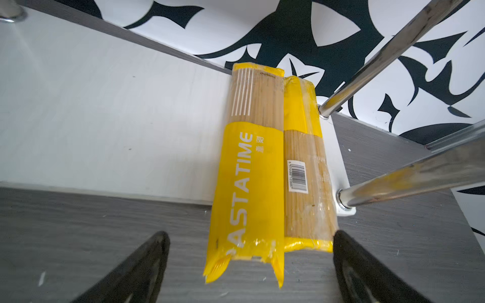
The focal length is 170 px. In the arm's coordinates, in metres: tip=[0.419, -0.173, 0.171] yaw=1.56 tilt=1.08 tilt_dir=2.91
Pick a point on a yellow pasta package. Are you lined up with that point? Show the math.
Yellow pasta package: pixel (246, 232)
Spot straight below the gripper: (217, 249)
Gap right in the picture: about 0.025 m
Gap up in the picture: about 0.013 m
Picture right, in the arm's axes = (cos(yaw), sin(yaw)) = (cos(1.56), sin(1.56)) = (0.011, 1.000)
Picture up, in the arm's axes = (-sin(yaw), cos(yaw)) = (-1.000, 0.011)
Move = gap right * picture right + gap up * picture up = 0.025 * (0.011, 1.000) + 0.013 * (-1.000, 0.011) = (-0.013, 0.025) m
Goal = tip + move = (0.419, -0.173) + (-0.013, 0.025) = (0.406, -0.148) m
Length of the move = sqrt((-0.013)^2 + 0.025^2) = 0.028 m
Lined up (within 0.02 m)? 0.028 >= 0.02, so no
